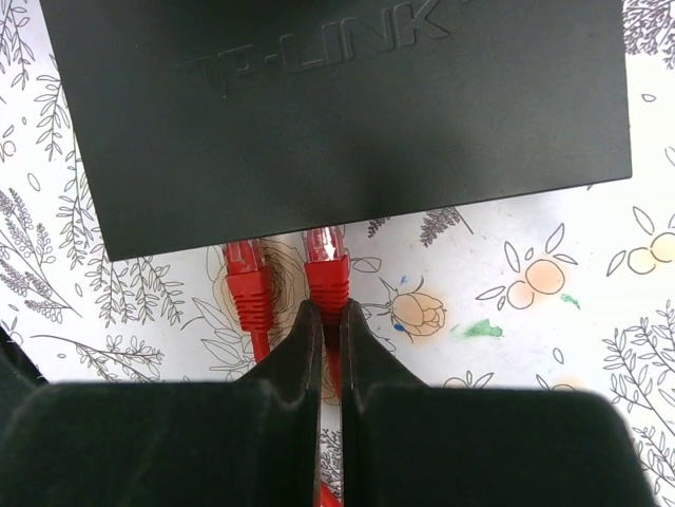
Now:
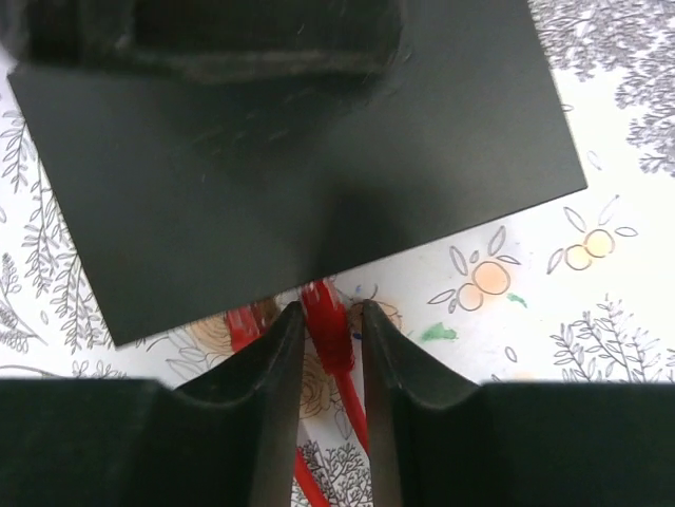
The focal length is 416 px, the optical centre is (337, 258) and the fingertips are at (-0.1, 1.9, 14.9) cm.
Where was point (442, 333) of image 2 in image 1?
[488, 330]
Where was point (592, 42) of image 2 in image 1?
out of view
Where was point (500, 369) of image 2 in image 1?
[546, 370]
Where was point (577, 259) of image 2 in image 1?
[640, 262]
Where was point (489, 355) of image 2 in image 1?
[536, 355]
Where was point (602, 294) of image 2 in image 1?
[663, 300]
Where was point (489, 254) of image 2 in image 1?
[546, 251]
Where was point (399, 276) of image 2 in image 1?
[447, 269]
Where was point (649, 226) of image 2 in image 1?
out of view
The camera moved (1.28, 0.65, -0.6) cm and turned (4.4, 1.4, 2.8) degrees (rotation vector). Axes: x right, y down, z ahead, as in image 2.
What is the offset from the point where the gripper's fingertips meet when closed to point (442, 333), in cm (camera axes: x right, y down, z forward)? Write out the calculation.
Match in image 1: (488, 330)
Lens distortion: small
With the camera's turn undone = (488, 330) rotated by (-4.4, -1.4, -2.8) degrees = (483, 355)
Disparity in x = 483 − 442 = 41 px
Pixels from centre = 483 − 337 = 146 px
Depth = (focal length × move right − pixels from centre × move ahead) ÷ disparity = (416 × 1.28 − 146 × (-0.6)) ÷ 41 = (532.48 − (-87.6)) ÷ 41 = 620.08 ÷ 41 = 15.1 cm
Right of the camera = (x − centre x) × depth ÷ focal length = (442 − 337) × 15.1 ÷ 416 = 3.8 cm
Down from the camera = (y − centre y) × depth ÷ focal length = (333 − 258) × 15.1 ÷ 416 = 2.7 cm
From the fingertips = (right, down, depth) − fingertips = (3.8, 2.7, 15.1) − (-0.1, 1.9, 14.9) = (3.9, 0.8, 0.2) cm
Between the fingers? maybe
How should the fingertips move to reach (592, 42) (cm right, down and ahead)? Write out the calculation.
Match in image 1: out of view, so can't triangulate
Depth ≈ 13.1 cm
Right of the camera = (x − centre x) × depth ÷ focal length = (592 − 337) × 13.1 ÷ 416 = 8.0 cm
Down from the camera = (y − centre y) × depth ÷ focal length = (42 − 258) × 13.1 ÷ 416 = -6.8 cm
From the fingertips = (right, down, depth) − fingertips = (8.0, -6.8, 13.1) − (-0.1, 1.9, 14.9) = (8.1, -8.7, -1.8) cm
Between the fingers? no
